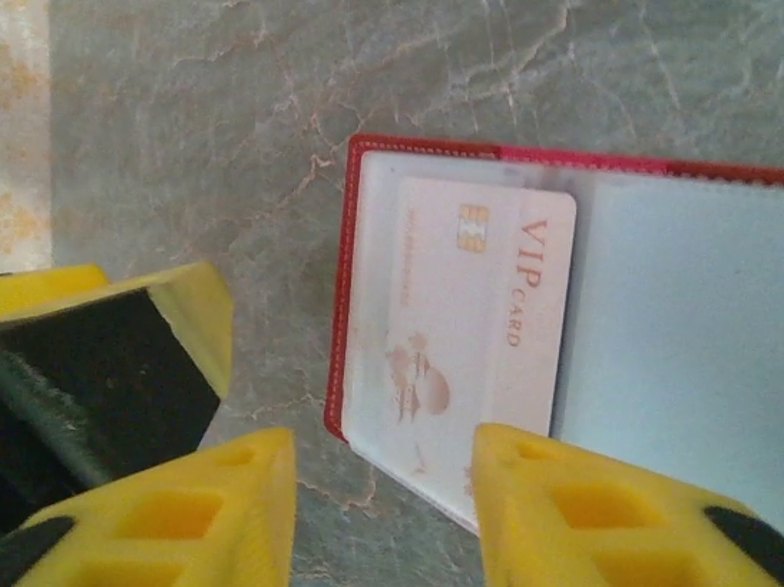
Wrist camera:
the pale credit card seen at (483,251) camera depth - 15.1 cm.
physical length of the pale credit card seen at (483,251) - 9.6 cm.
